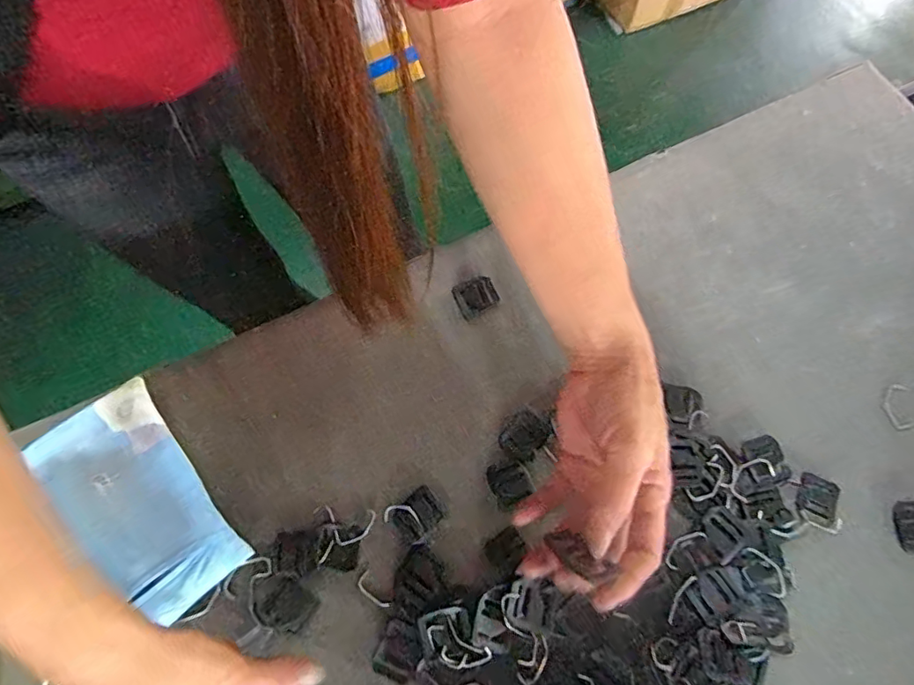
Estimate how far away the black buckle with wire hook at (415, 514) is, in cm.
38.7
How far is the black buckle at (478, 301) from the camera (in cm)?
45.1
